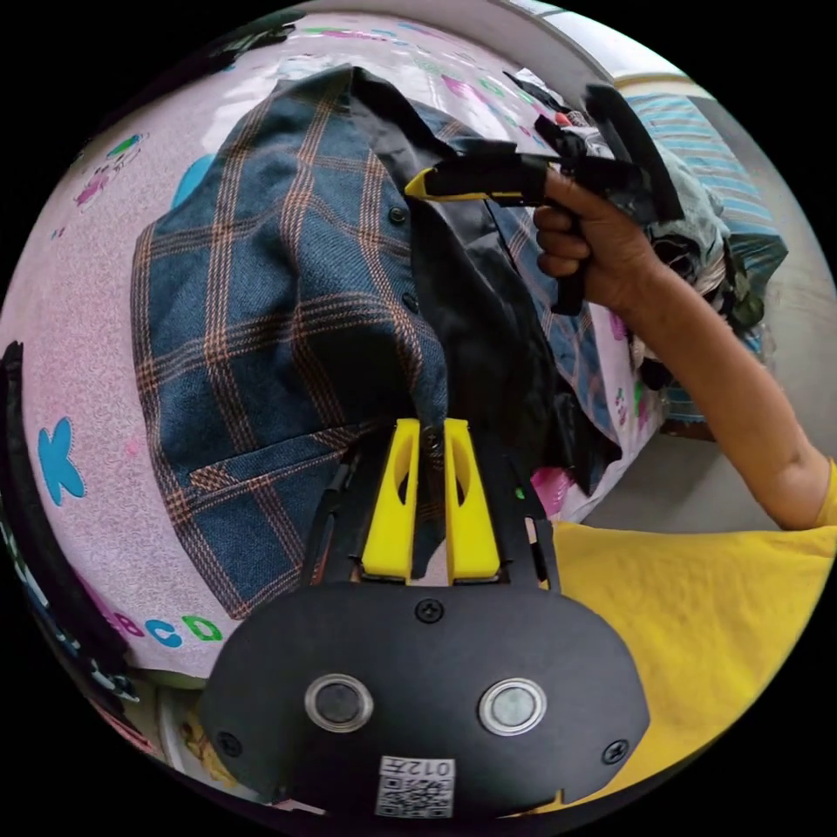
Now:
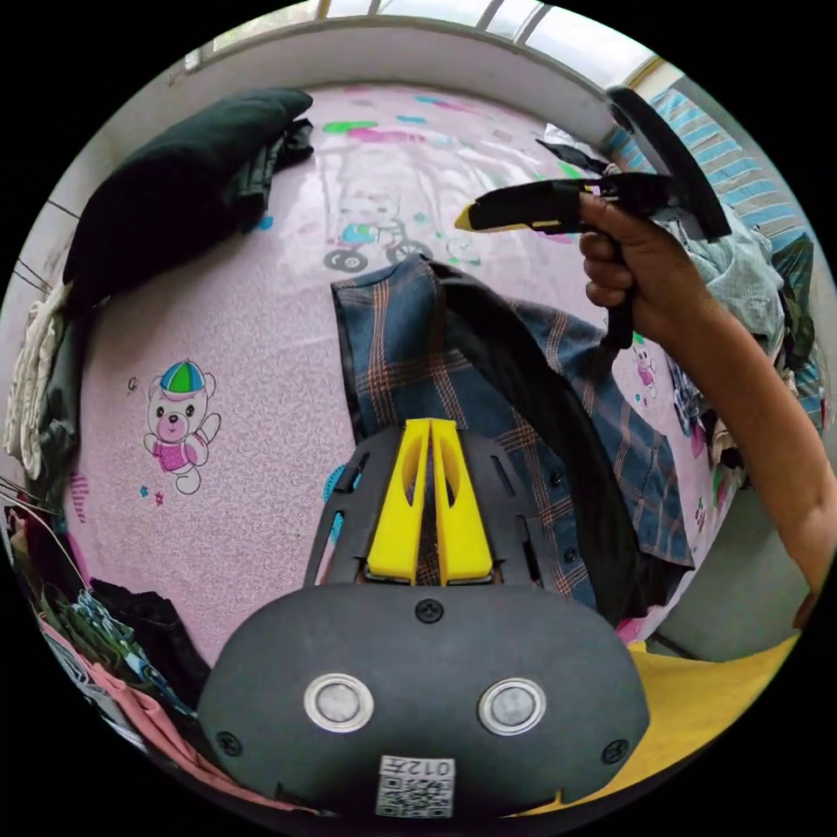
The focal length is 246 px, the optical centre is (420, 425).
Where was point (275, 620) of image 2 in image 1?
on the gripper
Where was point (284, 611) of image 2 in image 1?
on the gripper
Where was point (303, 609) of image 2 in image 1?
on the gripper
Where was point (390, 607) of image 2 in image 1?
on the gripper
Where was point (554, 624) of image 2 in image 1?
on the gripper
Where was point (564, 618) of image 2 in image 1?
on the gripper
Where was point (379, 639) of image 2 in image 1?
on the gripper
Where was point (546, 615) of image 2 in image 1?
on the gripper
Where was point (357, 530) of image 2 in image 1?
on the gripper
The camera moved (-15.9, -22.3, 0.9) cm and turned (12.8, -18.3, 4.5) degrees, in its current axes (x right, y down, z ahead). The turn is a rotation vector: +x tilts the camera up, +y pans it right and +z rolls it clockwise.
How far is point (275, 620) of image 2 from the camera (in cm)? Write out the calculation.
In image 1: it moves with the camera, so can't triangulate
Depth ≈ 4.1 cm
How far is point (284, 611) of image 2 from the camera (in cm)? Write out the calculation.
In image 1: it moves with the camera, so can't triangulate
Depth ≈ 4.3 cm
